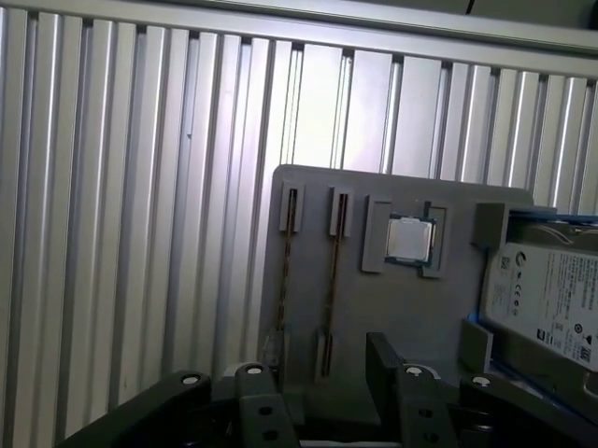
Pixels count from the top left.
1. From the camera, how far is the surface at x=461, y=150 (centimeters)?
Roughly 29.2 centimeters from the viewpoint.
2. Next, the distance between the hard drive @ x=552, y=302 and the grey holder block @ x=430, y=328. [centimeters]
roughly 9.5 centimeters
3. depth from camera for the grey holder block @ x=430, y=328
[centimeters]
Looks like 29.0 centimeters.
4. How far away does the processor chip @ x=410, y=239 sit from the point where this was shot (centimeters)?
Maybe 27.7 centimeters.
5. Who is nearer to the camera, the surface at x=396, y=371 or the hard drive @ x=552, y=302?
The surface at x=396, y=371 is closer to the camera.
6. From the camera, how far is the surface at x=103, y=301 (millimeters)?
Its depth is about 288 millimeters.
